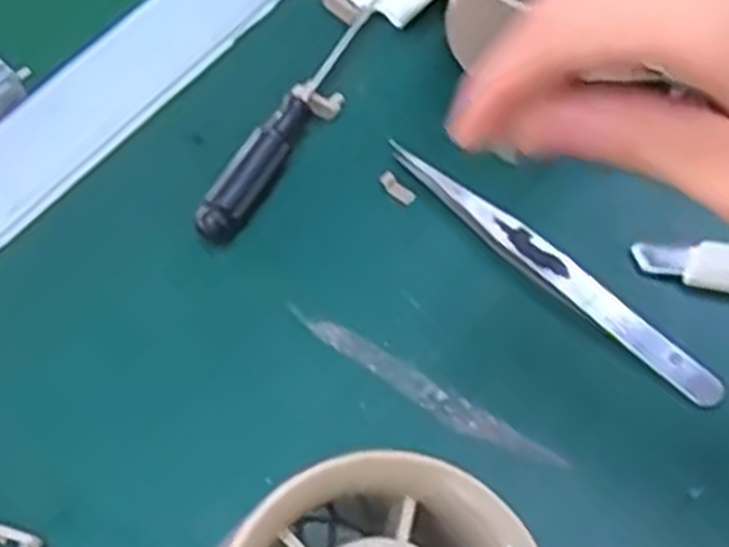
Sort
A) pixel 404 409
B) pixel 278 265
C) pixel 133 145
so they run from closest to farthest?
pixel 404 409, pixel 278 265, pixel 133 145

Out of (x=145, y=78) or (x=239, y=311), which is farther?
(x=145, y=78)

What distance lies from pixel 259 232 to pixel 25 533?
0.118 meters

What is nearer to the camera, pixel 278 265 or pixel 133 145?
pixel 278 265

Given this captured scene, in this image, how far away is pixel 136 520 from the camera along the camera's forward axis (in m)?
0.271

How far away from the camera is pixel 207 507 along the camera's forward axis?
0.894 ft

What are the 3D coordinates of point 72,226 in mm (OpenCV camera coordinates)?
(-99, -16, 331)

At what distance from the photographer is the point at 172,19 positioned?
383mm

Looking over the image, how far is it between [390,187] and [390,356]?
0.064 meters

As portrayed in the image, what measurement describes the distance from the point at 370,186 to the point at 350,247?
2.5 cm

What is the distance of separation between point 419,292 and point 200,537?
10.1cm

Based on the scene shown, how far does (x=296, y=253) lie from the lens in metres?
0.319

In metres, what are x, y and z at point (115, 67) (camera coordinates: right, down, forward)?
(-0.094, -0.078, 0.367)

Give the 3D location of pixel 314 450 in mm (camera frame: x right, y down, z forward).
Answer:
(-15, 52, 282)

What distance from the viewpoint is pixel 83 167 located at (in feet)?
1.132

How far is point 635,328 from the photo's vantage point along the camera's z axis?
29.1cm

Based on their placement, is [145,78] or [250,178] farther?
[145,78]

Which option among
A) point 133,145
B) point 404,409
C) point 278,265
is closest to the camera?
point 404,409

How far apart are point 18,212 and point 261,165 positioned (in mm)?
86

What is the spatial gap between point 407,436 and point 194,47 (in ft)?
0.600

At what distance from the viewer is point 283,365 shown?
0.974 feet

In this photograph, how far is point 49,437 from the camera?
0.287 m

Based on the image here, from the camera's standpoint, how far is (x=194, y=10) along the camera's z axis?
0.386m
